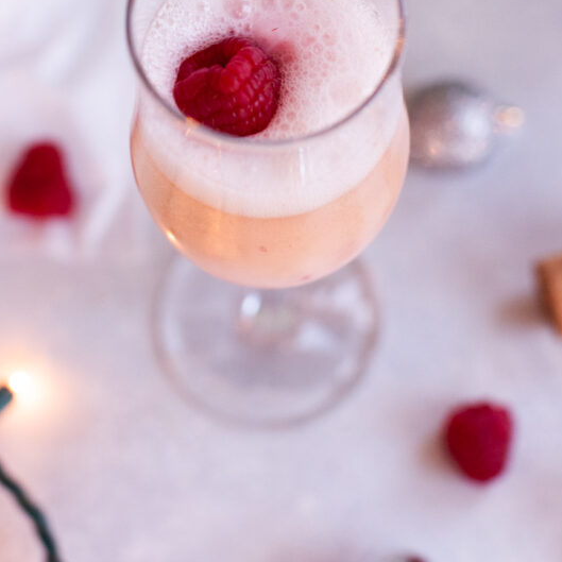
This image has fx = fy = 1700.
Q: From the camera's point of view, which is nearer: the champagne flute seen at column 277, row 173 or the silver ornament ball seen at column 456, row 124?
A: The champagne flute is nearer the lens.
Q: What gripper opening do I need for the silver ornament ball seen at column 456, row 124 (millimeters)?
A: 26 millimeters, roughly.
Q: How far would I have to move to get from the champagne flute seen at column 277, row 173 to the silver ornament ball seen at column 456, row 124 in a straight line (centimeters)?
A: Around 13.8 centimeters.
